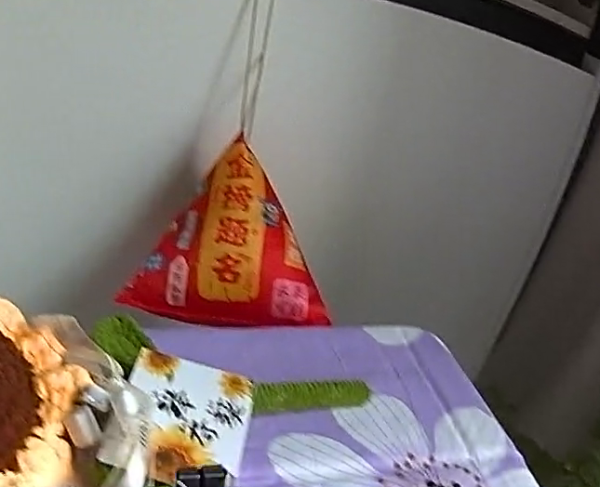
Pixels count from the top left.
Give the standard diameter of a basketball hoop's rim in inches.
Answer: 18 inches
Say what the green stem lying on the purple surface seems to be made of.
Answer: Fuzzy yarn or pipe cleaner
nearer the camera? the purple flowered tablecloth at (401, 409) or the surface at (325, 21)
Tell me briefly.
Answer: The purple flowered tablecloth at (401, 409), I think.
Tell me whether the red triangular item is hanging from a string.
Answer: Yes, it is.
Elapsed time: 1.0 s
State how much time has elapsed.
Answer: The elapsed time is 1.0 s.
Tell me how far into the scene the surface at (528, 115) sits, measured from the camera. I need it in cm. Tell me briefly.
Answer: Roughly 77.5 centimeters.
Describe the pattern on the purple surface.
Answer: It has large white flowers printed on it.
